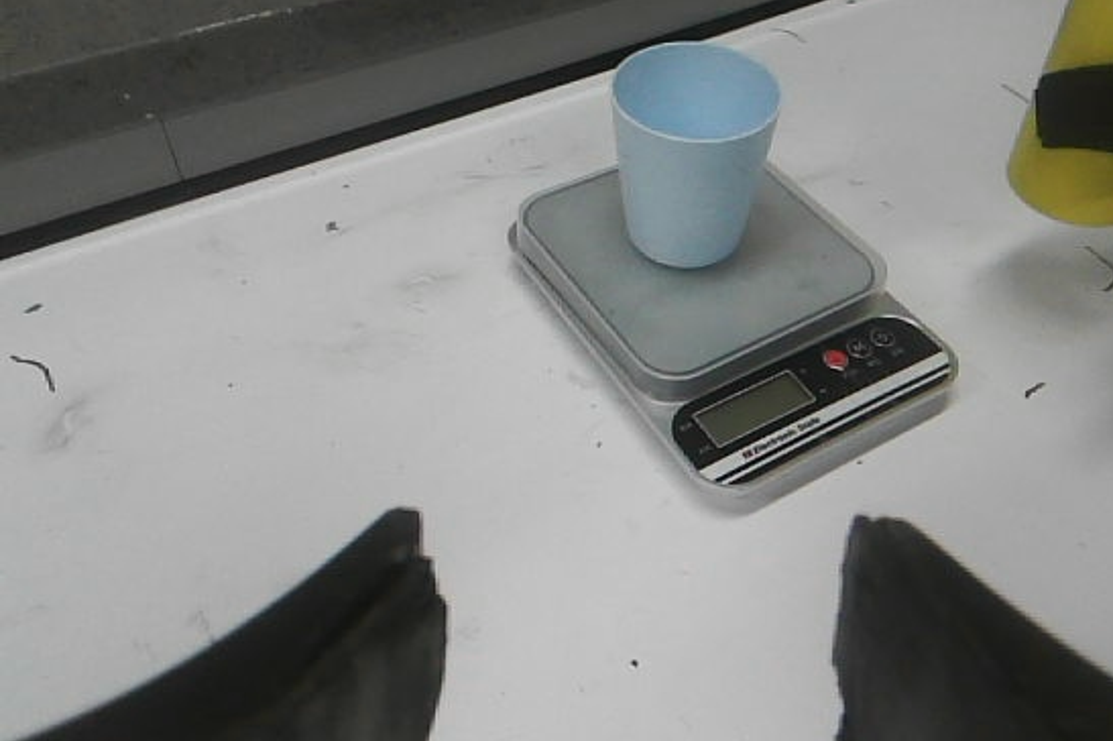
the cup span across = 6.4cm
the cup end-to-end length = 10.1cm
depth at the cup = 46.4cm
